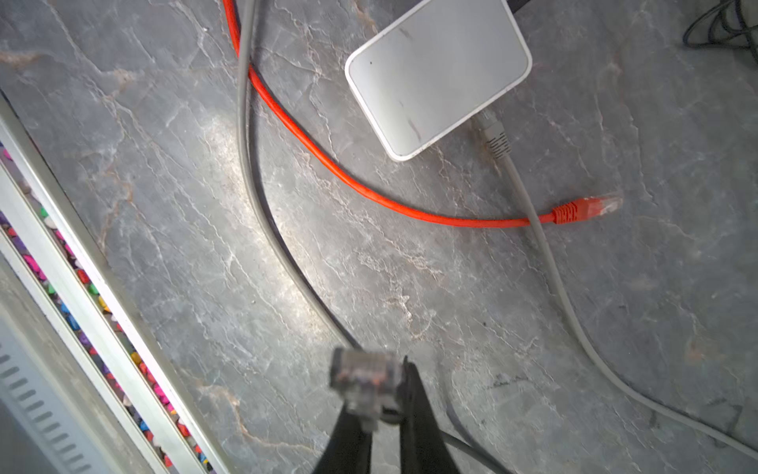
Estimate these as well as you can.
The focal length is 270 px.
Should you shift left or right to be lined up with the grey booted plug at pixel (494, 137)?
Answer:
Pretty sure it's right.
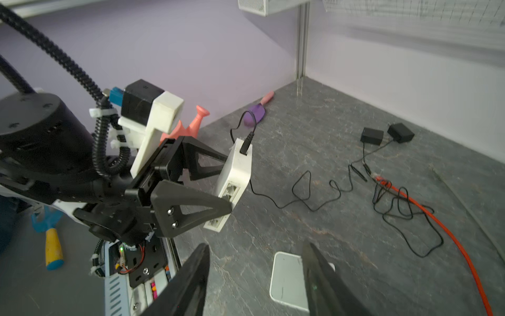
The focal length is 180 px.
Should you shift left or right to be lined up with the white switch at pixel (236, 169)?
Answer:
Pretty sure it's left.
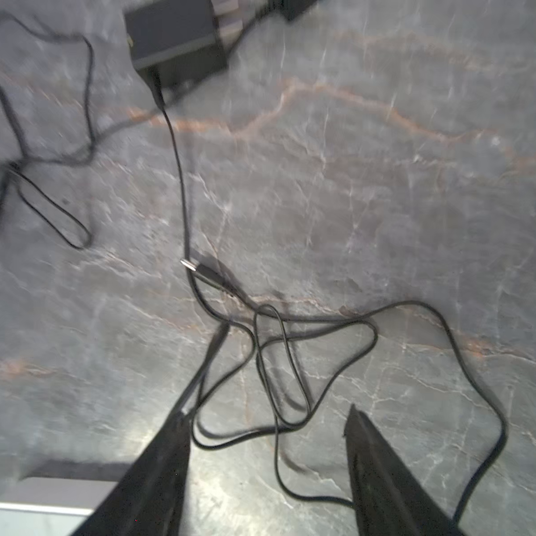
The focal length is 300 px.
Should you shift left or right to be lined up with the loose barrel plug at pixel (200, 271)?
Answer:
Pretty sure it's left.
